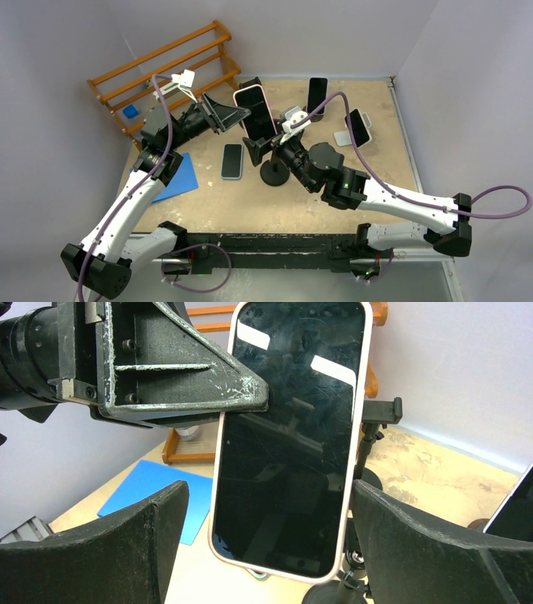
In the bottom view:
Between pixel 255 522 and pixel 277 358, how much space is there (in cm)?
8.8

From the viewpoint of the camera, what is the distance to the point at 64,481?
60.8cm

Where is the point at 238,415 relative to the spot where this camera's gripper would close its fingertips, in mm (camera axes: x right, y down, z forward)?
(-16, -38, 0)

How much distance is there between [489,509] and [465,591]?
61.1 centimetres

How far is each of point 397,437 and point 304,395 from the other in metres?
0.619

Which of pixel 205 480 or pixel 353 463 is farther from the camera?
pixel 205 480

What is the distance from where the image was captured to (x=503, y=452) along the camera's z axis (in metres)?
0.597

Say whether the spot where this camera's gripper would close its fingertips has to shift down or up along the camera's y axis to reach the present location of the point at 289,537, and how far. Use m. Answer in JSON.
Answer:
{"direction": "down", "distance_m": 0.026}

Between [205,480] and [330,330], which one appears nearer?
[330,330]

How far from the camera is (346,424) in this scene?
0.135m

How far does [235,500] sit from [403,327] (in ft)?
1.923

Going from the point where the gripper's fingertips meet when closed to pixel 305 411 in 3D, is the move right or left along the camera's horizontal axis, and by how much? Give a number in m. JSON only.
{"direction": "right", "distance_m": 0.019}

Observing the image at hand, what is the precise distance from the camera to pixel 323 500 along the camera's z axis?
137 millimetres

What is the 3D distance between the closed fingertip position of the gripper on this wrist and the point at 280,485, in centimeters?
0.9

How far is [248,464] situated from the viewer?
5.83 inches

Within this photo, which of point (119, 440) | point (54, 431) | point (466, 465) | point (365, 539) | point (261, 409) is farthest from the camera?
point (119, 440)

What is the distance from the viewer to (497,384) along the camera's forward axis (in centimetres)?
52.2

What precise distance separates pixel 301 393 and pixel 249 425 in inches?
1.30

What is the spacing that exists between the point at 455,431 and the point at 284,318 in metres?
0.651

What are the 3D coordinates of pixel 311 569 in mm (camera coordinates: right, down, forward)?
(20, 57, 138)

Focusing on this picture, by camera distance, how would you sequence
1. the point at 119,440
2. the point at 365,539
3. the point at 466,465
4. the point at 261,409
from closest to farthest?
the point at 365,539 → the point at 261,409 → the point at 466,465 → the point at 119,440

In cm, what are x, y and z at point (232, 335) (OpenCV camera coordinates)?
(-2.2, -6.9, 15.3)

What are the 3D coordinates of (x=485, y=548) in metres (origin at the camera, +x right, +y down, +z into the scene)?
(0.045, 0.019, 0.057)

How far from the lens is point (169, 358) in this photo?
0.147 m

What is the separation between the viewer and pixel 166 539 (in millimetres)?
118

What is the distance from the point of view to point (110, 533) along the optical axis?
0.078 metres
